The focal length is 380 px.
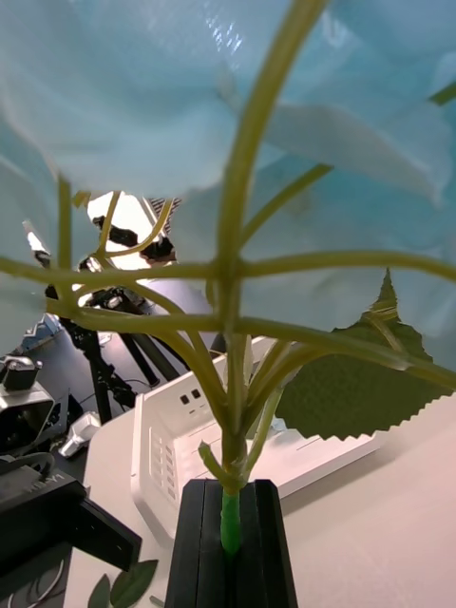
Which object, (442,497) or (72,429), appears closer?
(442,497)

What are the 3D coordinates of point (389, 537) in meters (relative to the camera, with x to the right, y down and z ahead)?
(0.200, 0.278, 0.442)

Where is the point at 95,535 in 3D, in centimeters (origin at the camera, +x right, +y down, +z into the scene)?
(-9.2, 16.6, 26.7)

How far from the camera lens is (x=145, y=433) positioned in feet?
2.119

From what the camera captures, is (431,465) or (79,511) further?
(431,465)

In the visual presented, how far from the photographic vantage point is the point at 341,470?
0.542 m

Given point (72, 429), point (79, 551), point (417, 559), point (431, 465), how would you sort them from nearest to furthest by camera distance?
point (417, 559) → point (431, 465) → point (79, 551) → point (72, 429)

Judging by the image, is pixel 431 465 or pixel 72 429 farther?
pixel 72 429

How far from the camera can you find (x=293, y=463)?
1.909 ft

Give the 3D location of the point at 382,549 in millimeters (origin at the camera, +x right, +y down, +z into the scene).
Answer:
(187, 287, 434)

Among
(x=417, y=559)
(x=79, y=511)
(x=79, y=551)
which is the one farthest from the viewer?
(x=79, y=551)

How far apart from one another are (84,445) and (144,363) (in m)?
1.043

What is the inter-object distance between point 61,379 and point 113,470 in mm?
2626

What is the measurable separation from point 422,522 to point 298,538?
6.02 inches

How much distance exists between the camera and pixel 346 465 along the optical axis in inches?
21.50

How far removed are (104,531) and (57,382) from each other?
3.135 meters

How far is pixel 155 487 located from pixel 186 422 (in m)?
0.198

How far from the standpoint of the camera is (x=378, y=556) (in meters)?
0.430

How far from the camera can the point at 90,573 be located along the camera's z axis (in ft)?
1.895

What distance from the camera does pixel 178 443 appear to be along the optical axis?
735 millimetres

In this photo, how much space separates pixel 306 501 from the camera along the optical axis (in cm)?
52.6

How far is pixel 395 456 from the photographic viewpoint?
0.525 meters

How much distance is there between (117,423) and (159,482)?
1.196 ft
